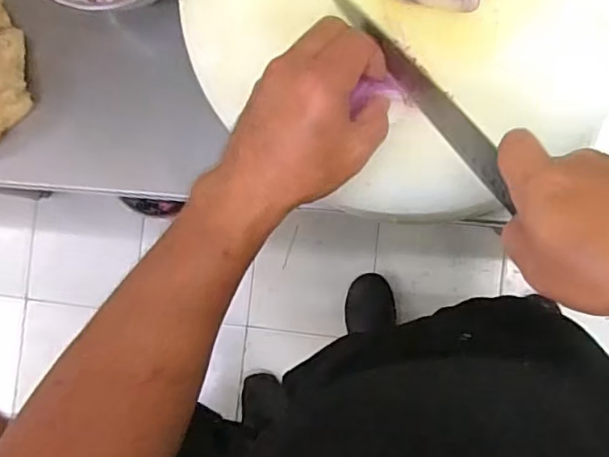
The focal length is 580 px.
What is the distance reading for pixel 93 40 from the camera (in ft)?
2.139

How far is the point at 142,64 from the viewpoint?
689 millimetres

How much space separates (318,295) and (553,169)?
44.96 inches

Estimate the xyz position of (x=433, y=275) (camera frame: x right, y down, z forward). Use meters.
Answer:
(0.303, 0.110, 1.297)

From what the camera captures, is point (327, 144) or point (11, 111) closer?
point (327, 144)

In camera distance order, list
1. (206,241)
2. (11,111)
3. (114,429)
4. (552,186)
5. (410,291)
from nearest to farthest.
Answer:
(552,186) < (114,429) < (206,241) < (11,111) < (410,291)

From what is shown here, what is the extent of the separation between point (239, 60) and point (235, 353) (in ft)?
3.402

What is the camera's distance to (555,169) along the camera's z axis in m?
0.290

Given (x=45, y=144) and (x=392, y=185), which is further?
(x=45, y=144)

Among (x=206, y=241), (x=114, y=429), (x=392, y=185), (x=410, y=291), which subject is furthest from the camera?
(x=410, y=291)

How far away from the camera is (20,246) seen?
1.704 m

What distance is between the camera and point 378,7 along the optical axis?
0.452 meters

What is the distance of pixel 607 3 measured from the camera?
41.0cm

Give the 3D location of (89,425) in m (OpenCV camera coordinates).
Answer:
(-0.108, 0.102, 0.309)

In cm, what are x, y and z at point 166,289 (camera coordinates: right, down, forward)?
(-7.7, 3.6, 34.4)

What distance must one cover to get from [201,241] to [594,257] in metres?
0.217

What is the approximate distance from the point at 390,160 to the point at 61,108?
1.263ft

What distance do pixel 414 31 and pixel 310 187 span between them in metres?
0.167

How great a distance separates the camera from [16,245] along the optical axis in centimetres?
170.1

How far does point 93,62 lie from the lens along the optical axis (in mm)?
655

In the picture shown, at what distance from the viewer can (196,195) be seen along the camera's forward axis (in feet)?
1.214

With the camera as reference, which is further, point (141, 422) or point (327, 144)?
point (327, 144)

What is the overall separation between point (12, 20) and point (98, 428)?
50.6 cm
